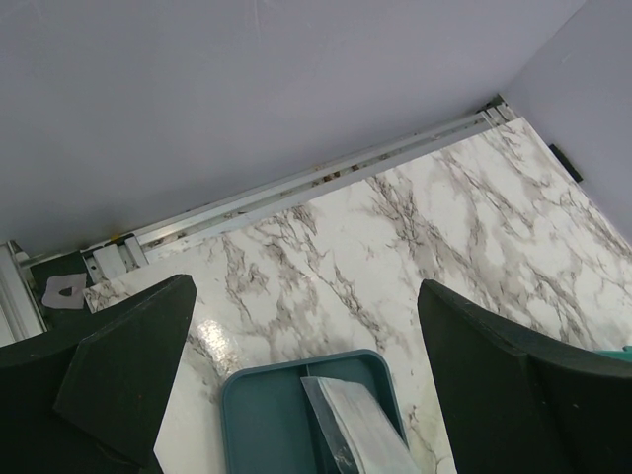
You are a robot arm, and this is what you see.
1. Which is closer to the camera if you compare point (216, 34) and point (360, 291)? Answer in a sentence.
Looking at point (216, 34) and point (360, 291), what sits nearer the lens is point (216, 34).
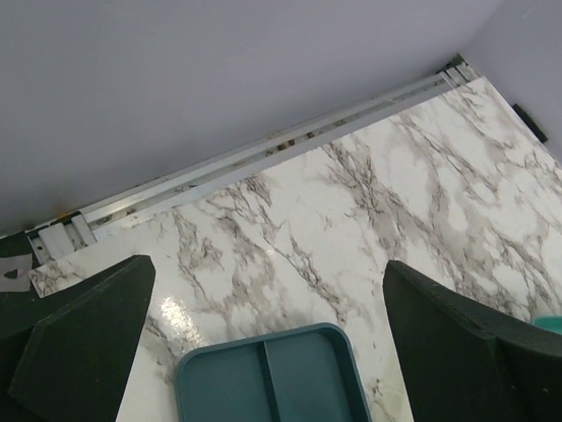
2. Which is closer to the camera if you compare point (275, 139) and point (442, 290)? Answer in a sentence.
Looking at point (275, 139) and point (442, 290), what sits nearer the lens is point (442, 290).
